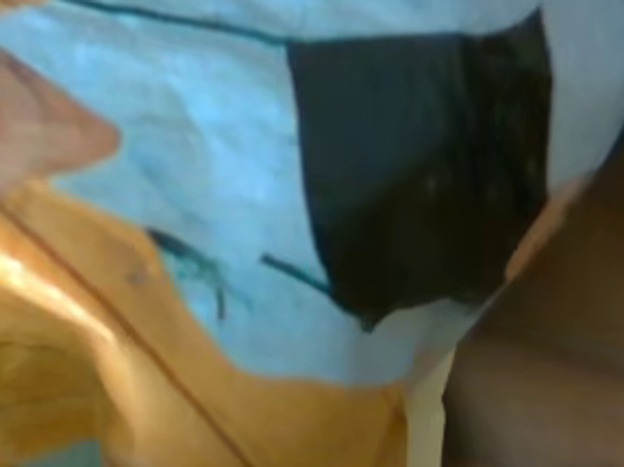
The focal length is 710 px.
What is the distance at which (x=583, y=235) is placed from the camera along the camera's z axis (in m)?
0.12

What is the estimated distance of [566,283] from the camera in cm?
11.6

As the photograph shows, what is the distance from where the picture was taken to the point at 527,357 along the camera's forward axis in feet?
0.39

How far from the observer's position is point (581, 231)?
4.51 inches

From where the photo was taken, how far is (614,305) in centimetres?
11.7

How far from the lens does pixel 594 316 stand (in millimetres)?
117

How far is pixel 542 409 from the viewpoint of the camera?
119mm

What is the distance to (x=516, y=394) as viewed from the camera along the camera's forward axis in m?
0.12
